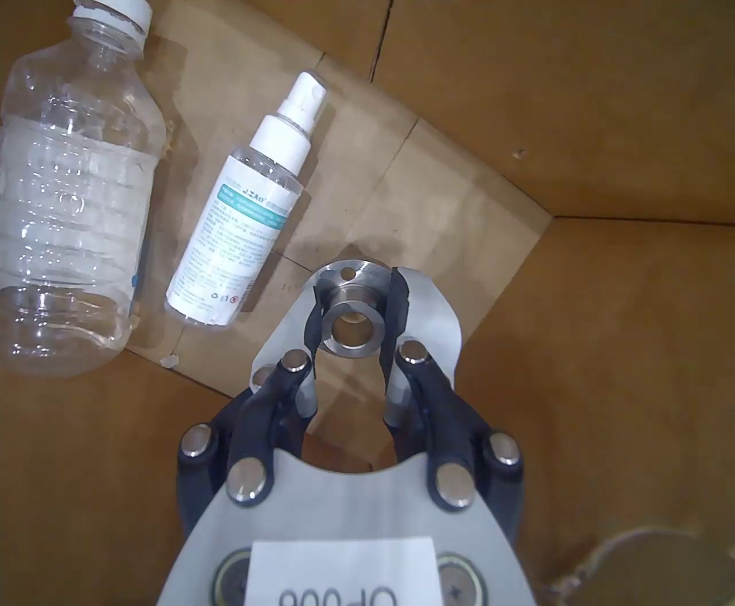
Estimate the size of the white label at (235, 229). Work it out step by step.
Physical span ≈ 8.1 cm
Edges: (191, 317), (263, 176)
Apparent span = √((263 - 191)² + (317 - 176)²) = 158 px
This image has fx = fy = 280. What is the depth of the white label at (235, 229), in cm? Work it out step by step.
Distance from the camera = focal length · physical span / apparent span = 280 · 8.1 / 158 = 14.4 cm
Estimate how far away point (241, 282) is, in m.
0.149
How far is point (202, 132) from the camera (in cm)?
14.7
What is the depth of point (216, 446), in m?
0.067
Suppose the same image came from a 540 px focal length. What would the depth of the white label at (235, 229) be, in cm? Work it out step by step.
Distance from the camera = focal length · physical span / apparent span = 540 · 8.1 / 158 = 27.7 cm
